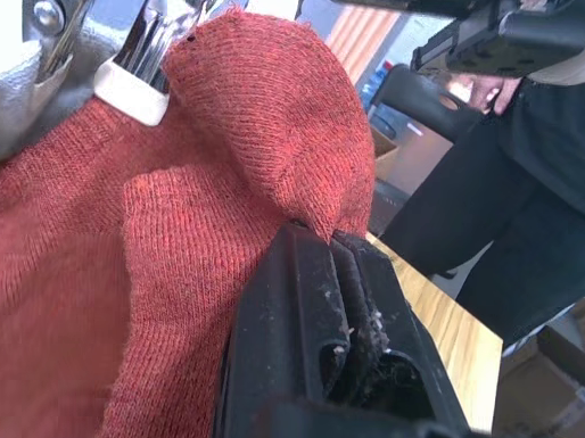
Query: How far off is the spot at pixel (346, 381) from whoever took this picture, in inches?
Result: 2.5 inches.
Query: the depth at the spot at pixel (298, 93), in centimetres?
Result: 9.5 centimetres.
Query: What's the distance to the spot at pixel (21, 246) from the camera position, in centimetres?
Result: 10.9 centimetres.
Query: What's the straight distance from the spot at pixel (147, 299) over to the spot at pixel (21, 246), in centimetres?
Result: 4.4 centimetres.
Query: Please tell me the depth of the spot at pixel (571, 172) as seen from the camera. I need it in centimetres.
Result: 68.9 centimetres.
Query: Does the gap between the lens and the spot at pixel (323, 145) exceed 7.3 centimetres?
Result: Yep.
